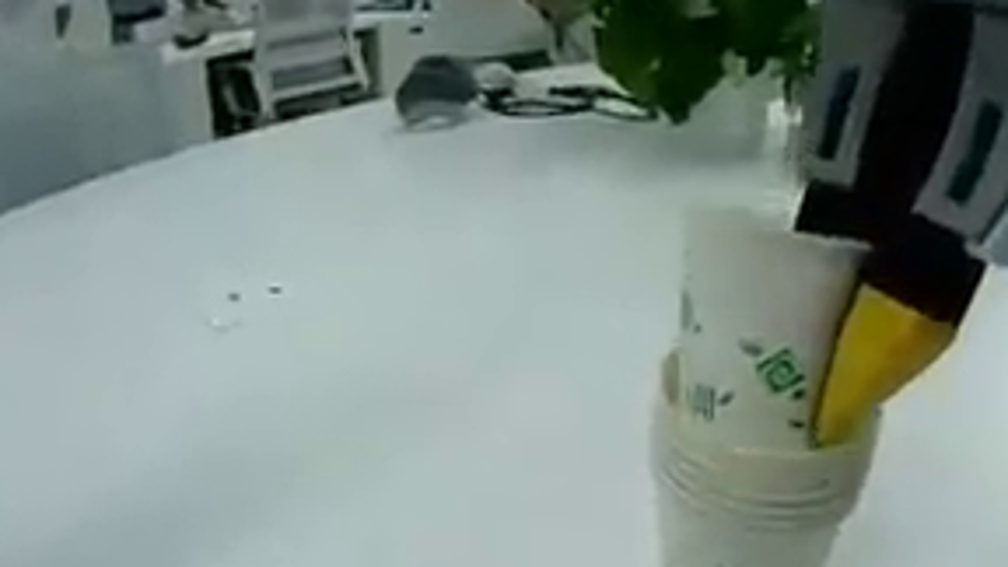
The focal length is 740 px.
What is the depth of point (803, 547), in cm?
23.1
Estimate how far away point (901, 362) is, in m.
0.185
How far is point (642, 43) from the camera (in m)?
0.800
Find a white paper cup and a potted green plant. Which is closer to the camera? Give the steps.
White paper cup: pixel (768, 285), depth ≈ 19.6 cm
Potted green plant: pixel (698, 19), depth ≈ 73.2 cm
Compare the depths: 19.6 < 73.2
Answer: white paper cup
